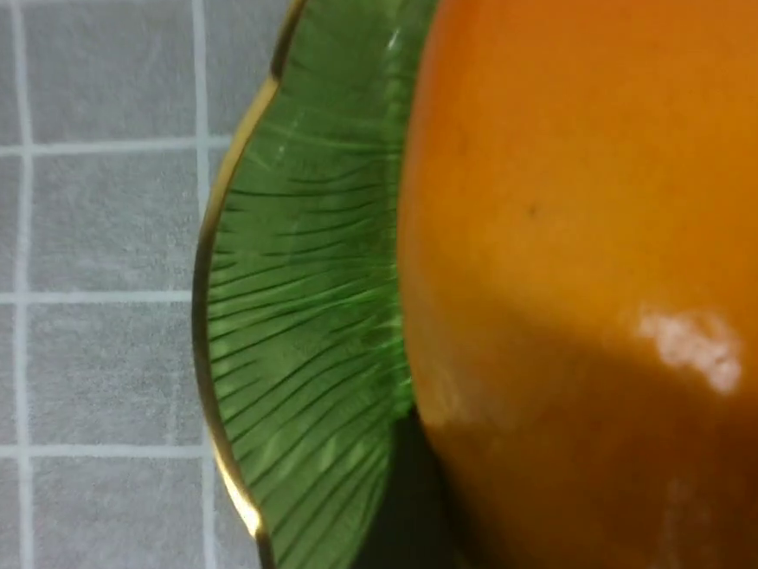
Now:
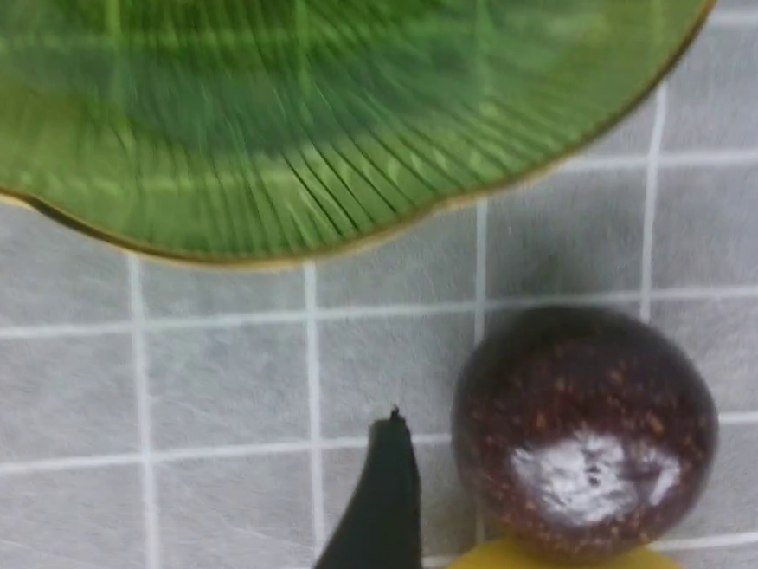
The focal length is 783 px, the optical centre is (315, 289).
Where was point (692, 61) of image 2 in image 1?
out of view
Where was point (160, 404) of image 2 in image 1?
out of view
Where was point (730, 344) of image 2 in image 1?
out of view
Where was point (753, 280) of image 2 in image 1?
out of view
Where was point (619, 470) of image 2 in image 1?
out of view
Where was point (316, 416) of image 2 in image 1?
out of view
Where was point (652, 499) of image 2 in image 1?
out of view
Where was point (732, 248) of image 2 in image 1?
out of view
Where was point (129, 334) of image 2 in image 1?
out of view
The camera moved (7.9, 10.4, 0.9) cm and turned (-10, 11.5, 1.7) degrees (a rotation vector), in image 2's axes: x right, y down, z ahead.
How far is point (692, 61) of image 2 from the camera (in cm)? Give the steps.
Same point in image 1: out of view, so can't triangulate
Depth ≈ 21.9 cm
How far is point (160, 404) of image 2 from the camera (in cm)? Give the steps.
Same point in image 1: out of view, so can't triangulate
Depth ≈ 22.7 cm
